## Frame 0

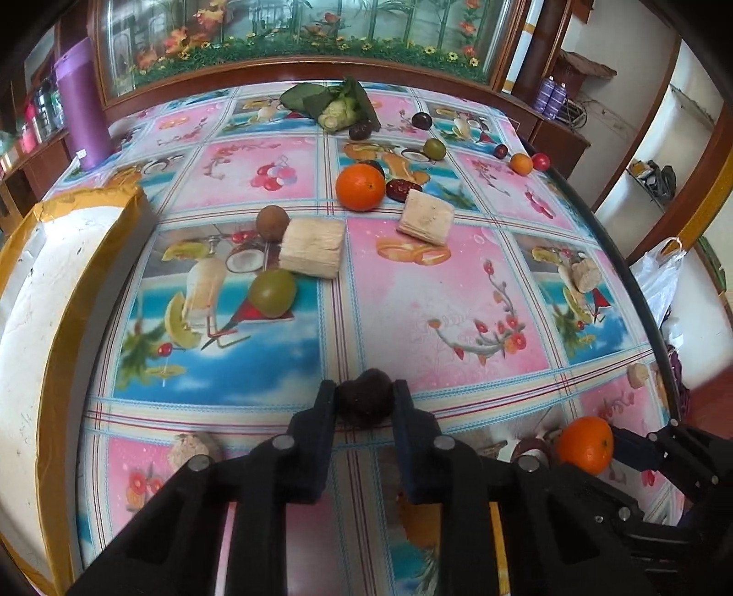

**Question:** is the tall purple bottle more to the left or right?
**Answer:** right

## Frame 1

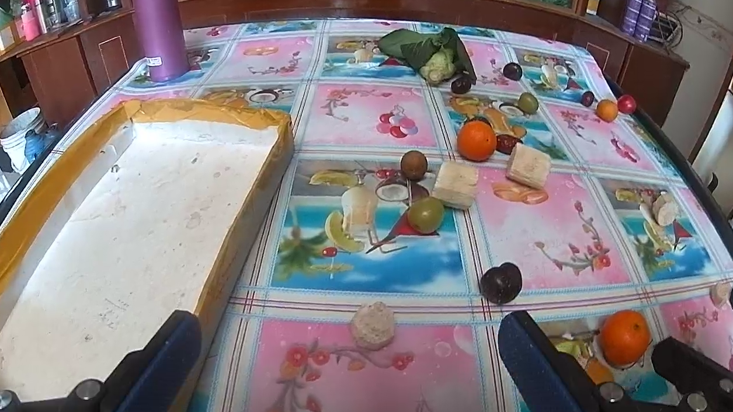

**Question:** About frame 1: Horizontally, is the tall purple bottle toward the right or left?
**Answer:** left

